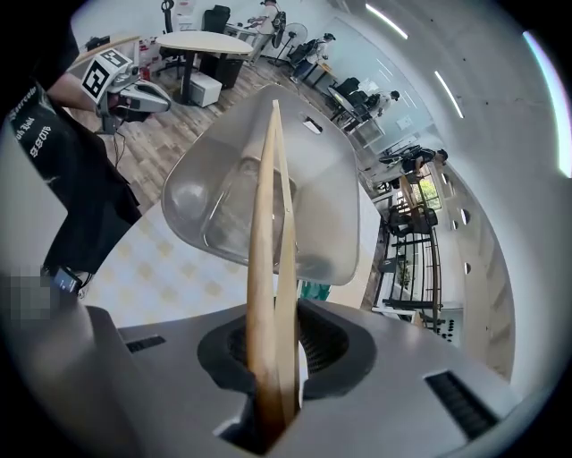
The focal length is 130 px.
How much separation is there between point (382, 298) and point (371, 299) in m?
0.255

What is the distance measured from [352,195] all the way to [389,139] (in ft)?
21.291

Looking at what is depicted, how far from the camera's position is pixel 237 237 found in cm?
32.1

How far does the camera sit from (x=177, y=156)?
102.1cm

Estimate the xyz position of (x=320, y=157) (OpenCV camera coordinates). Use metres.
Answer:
(0.091, -0.201, 0.341)

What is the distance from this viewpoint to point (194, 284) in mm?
269

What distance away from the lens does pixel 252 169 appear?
37.3 centimetres

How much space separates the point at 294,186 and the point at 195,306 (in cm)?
45.0

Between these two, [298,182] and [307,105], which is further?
[298,182]

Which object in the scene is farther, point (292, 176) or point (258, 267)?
point (292, 176)

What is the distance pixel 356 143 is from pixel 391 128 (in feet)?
7.051

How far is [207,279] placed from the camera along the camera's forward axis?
0.288m

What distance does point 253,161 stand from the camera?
0.376 meters

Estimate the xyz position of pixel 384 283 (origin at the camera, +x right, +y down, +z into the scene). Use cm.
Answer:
(168.9, 90.8, 196.3)

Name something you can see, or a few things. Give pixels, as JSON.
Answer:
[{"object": "container", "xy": [332, 178]}, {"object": "hanger", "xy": [273, 206]}]

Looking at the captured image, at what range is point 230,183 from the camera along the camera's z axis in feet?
1.094

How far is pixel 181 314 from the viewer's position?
235 mm

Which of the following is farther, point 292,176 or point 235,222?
point 292,176
